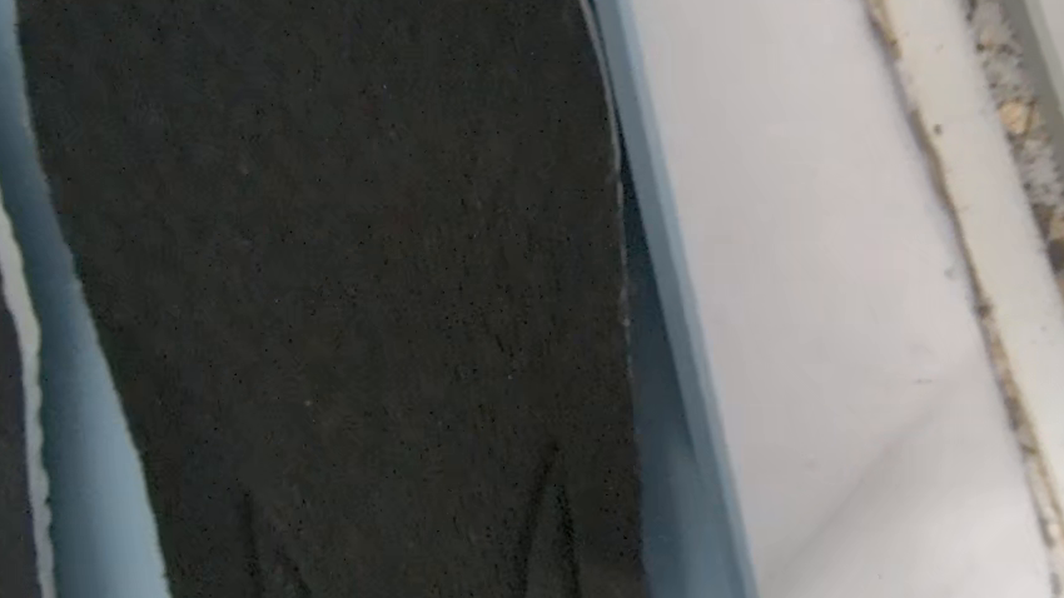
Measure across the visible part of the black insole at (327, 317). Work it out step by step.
Actual size ≈ 7.1 cm
Edge pixels: (107, 353), (621, 271)
Apparent size = √((621 - 107)² + (353 - 271)²) = 520 px
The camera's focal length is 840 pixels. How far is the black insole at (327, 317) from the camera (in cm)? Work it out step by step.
Distance = focal length · actual size / apparent size = 840 · 7.1 / 520 = 11.5 cm
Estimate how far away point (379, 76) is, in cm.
10.5
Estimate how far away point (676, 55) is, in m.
0.12
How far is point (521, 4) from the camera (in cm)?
10.2
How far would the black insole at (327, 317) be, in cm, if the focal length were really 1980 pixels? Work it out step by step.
Distance = focal length · actual size / apparent size = 1980 · 7.1 / 520 = 27.0 cm
